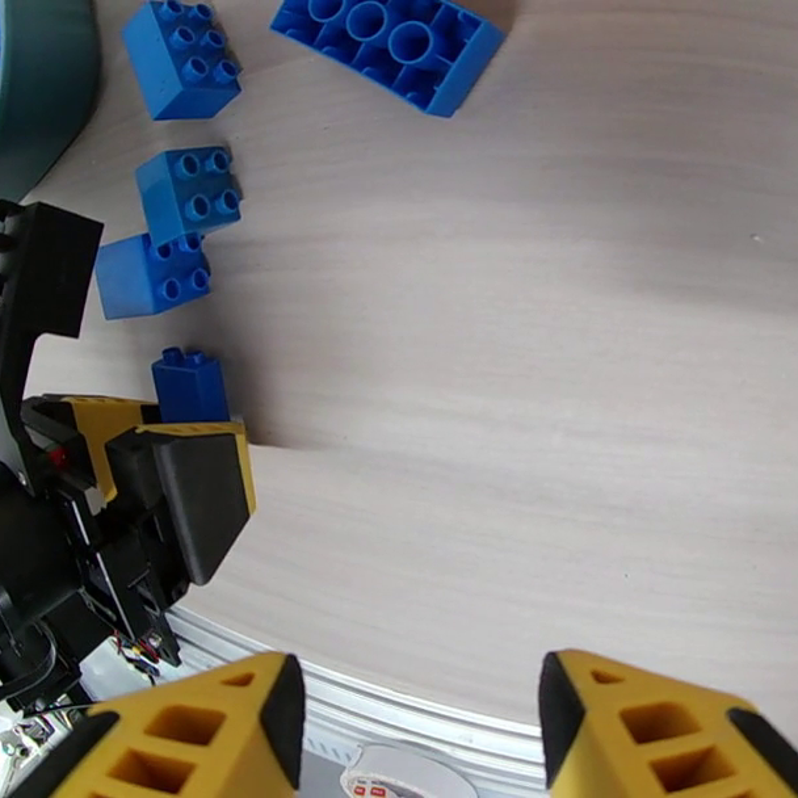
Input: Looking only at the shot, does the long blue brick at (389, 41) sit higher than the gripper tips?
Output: Yes.
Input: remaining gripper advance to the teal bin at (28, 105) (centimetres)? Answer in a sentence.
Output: The approach depth from the fingertips to the teal bin at (28, 105) is about 13.8 centimetres.
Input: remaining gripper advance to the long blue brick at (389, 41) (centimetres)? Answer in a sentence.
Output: The approach depth from the fingertips to the long blue brick at (389, 41) is about 9.8 centimetres.
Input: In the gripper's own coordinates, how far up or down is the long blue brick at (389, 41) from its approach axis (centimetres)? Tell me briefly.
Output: You'd move 11.5 centimetres up.
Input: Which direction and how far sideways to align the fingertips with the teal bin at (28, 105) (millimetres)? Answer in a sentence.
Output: For the fingers to line up with the teal bin at (28, 105), the hand should shift 173 millimetres left.
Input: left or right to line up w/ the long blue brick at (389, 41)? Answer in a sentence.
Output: Aligning the TCP with the long blue brick at (389, 41) requires a shift to the left.
